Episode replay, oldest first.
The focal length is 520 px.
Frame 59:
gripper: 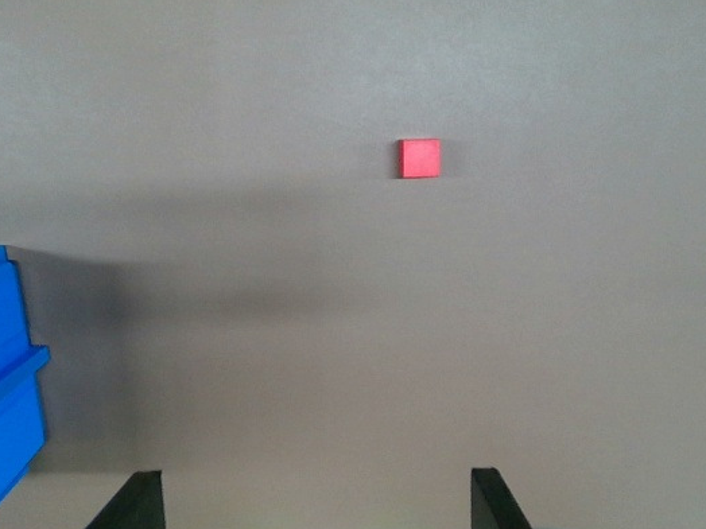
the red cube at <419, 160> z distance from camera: 51 centimetres
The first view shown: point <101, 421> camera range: 60 centimetres
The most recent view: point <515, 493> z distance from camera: 64 centimetres
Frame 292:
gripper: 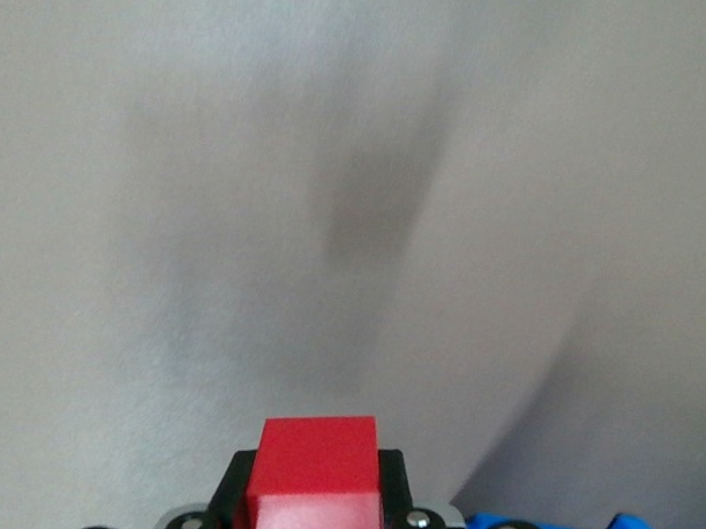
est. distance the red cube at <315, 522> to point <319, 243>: 14 centimetres
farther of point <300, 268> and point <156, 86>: point <300, 268>
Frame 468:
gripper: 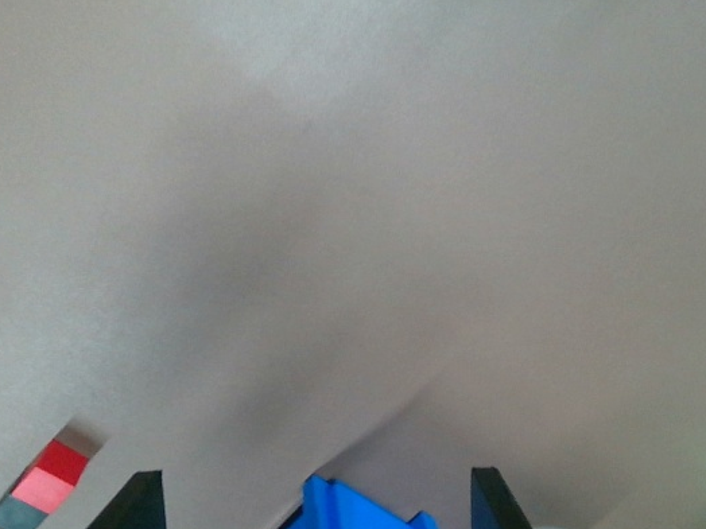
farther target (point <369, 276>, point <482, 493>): point <369, 276>
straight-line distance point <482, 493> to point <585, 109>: 35 centimetres
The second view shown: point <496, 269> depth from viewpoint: 26 centimetres
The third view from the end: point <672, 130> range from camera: 53 centimetres
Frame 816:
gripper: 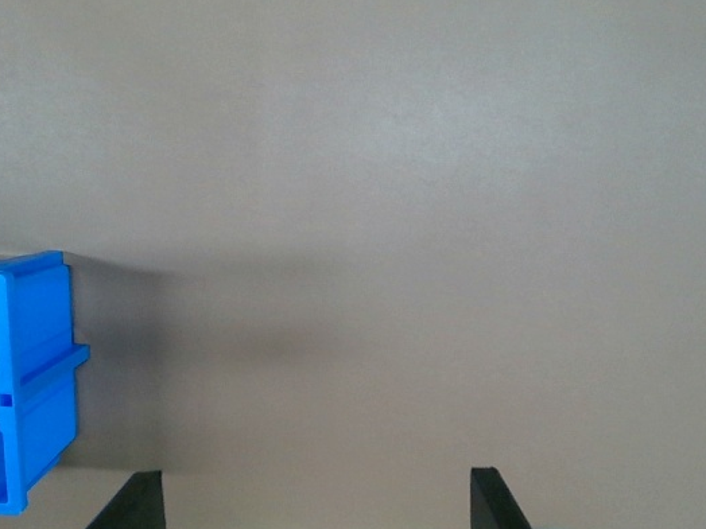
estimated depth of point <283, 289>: 63 centimetres
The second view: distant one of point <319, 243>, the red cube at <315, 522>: point <319, 243>
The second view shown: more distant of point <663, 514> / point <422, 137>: point <663, 514>
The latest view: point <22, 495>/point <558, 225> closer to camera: point <22, 495>
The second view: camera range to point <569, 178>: 25 centimetres
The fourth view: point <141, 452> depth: 66 centimetres
